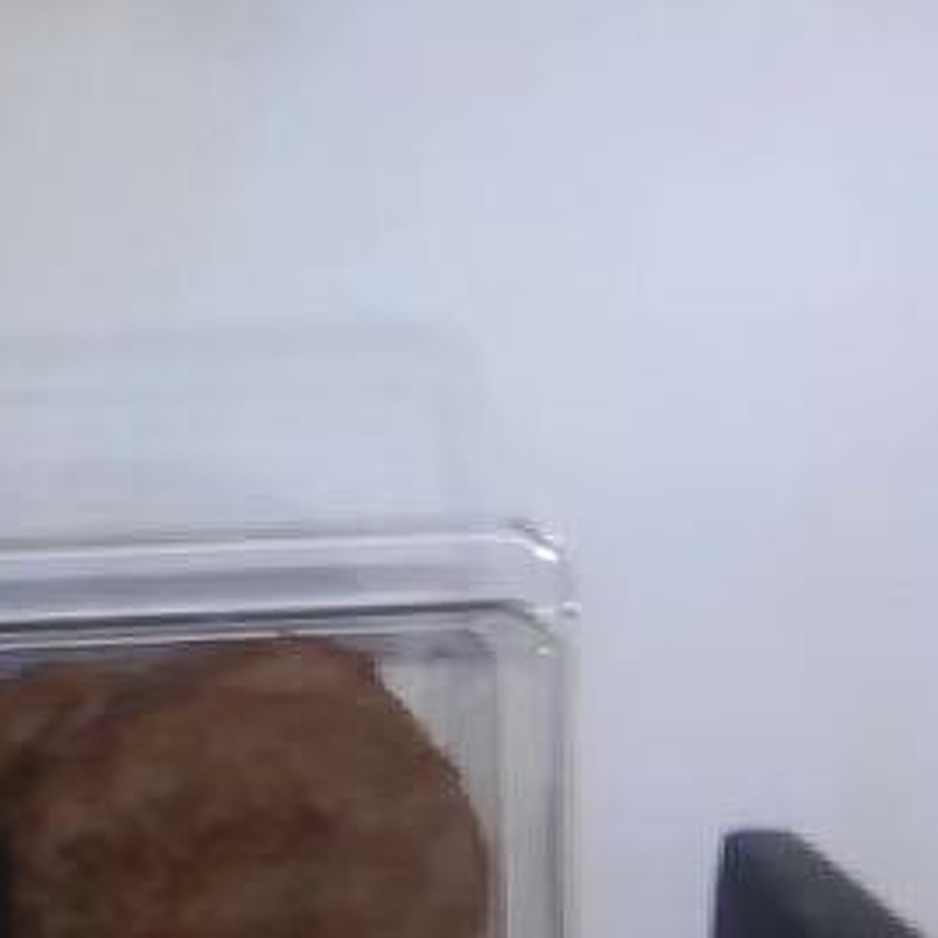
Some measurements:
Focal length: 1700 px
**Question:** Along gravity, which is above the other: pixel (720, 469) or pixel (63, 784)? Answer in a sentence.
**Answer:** Pixel (63, 784) is higher.

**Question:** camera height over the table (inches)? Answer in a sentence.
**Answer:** The camera is at 11.1 in.

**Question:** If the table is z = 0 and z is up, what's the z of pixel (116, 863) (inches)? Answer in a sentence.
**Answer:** Its height is 2.3 in.

